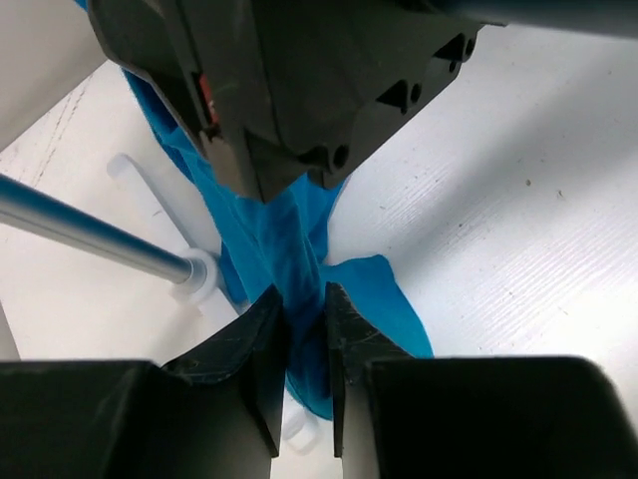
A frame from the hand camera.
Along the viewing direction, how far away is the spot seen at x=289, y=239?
4.5 in.
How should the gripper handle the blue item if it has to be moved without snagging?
Lift it slowly, clear of the rod
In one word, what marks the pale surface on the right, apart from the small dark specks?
Lines
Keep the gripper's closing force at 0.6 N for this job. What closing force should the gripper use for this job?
The gripper should use a closing force of 0.6 N.
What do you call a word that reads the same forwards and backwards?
A word that reads the same both ways is called a palindrome.
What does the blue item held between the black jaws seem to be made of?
Thin, soft fabric
